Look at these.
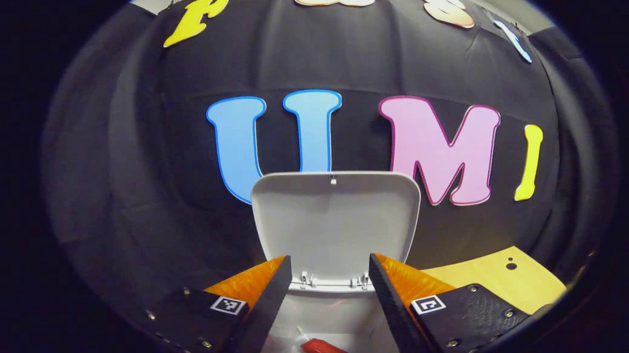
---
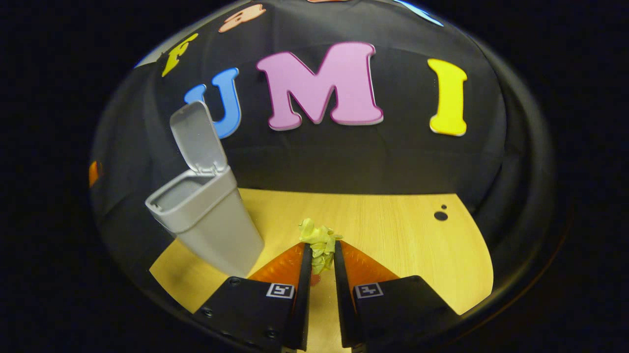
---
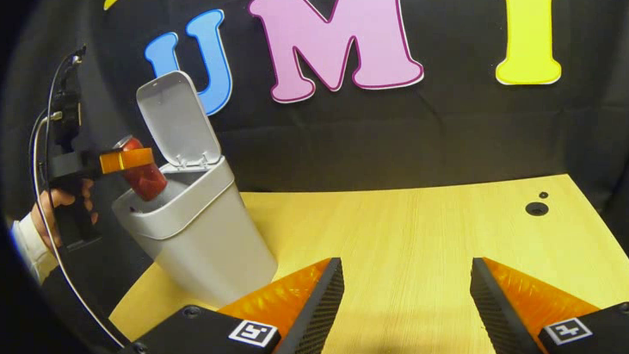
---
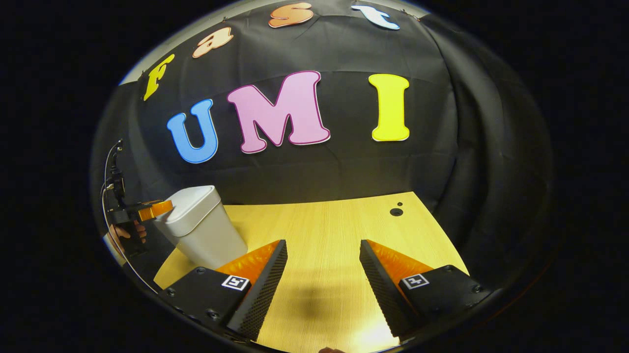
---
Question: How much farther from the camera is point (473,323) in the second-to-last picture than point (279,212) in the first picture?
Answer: 3.7 inches

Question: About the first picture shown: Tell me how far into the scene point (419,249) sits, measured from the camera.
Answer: 19.4 inches

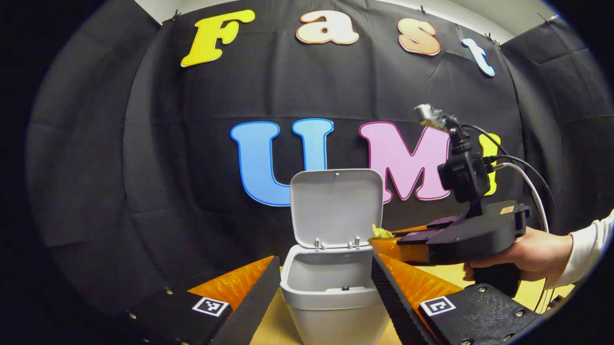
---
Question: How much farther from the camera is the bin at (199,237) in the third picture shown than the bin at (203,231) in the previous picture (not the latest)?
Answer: 3.7 inches

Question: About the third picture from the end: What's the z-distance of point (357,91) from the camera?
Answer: 23.4 inches

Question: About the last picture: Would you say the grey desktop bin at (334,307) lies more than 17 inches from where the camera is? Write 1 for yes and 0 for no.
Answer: 0

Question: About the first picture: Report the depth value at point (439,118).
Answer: 14.5 inches

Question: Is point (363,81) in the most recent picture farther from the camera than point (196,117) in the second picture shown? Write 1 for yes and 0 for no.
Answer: 1

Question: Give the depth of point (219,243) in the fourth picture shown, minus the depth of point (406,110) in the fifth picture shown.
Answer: -9.2 inches

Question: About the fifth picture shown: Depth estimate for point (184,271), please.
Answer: 27.3 inches

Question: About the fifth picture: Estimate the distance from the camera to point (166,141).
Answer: 25.3 inches

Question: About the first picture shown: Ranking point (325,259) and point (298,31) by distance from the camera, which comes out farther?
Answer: Point (298,31)

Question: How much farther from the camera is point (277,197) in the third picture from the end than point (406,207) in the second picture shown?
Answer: 14.2 inches

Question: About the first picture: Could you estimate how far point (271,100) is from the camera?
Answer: 16.3 inches

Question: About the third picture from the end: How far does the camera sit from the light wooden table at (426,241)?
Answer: 20.8 inches

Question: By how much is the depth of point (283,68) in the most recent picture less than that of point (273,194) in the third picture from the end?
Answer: 11.1 inches

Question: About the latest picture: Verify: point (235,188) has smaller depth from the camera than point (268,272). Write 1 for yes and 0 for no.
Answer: 0

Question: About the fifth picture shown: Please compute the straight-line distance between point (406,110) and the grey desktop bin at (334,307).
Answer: 26.5 inches

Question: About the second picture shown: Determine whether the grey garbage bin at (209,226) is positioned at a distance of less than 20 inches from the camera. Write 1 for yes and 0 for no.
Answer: 1

